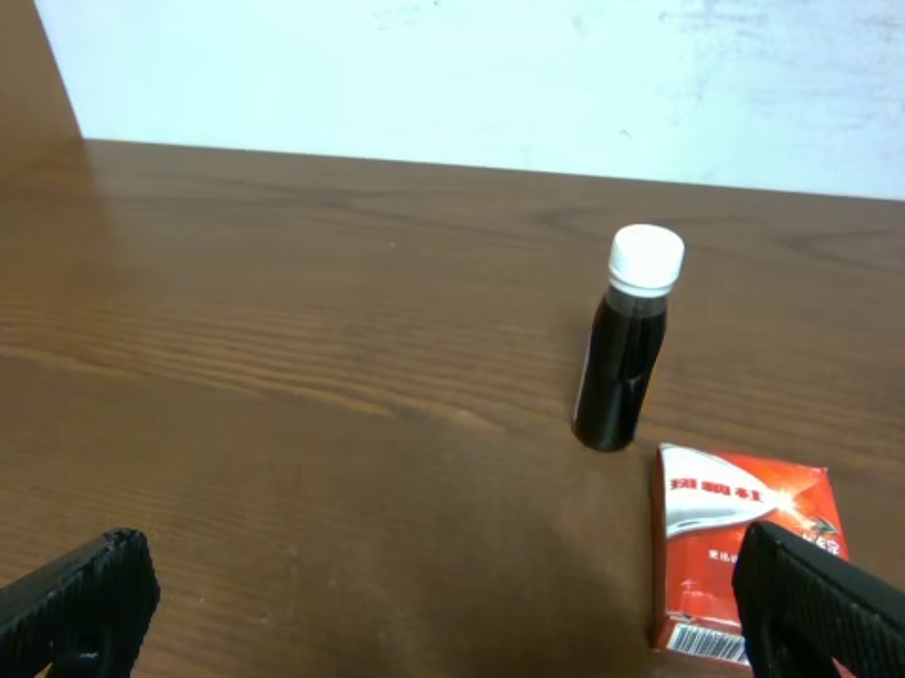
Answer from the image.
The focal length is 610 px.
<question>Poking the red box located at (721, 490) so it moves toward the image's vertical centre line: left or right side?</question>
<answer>right</answer>
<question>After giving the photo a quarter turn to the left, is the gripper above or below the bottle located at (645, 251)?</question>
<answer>below</answer>
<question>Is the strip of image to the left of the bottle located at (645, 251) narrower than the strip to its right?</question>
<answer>no</answer>
